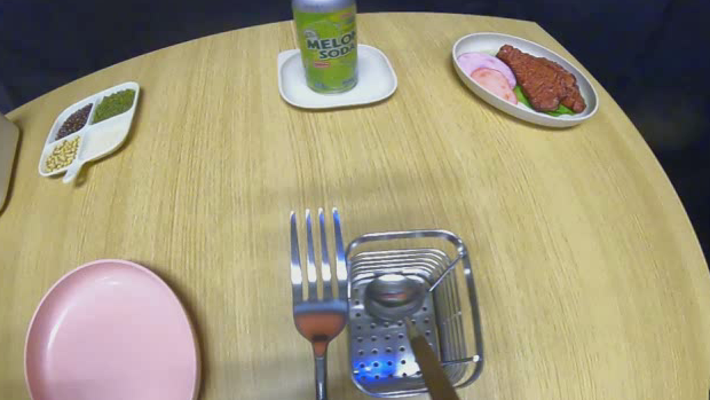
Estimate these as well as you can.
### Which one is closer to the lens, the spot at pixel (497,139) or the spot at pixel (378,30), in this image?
The spot at pixel (497,139)

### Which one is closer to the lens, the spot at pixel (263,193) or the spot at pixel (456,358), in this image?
The spot at pixel (456,358)

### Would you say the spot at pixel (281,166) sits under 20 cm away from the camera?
No

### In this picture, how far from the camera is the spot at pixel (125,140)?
~40.4 cm

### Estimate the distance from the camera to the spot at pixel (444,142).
~38.1 cm

